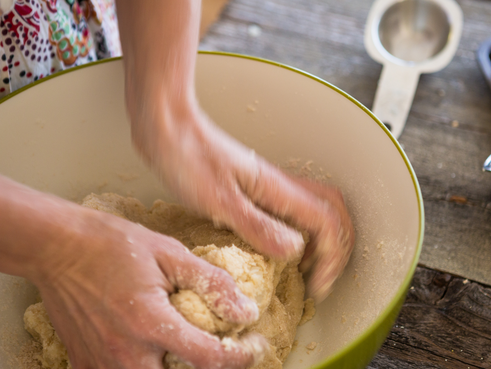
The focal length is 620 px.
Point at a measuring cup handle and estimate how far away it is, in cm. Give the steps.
Location: (395, 96)
Edges: (393, 135), (400, 66)
Apparent span = sqrt((400 - 393)^2 + (135 - 66)^2) = 69 px
Actual span: about 6.9 cm
Distance from the camera = focal length * actual span / apparent span = 620 * 6.9 / 69 = 62.0 cm
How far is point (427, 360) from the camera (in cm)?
45.4
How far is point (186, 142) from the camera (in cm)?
42.8
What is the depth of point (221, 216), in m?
0.427
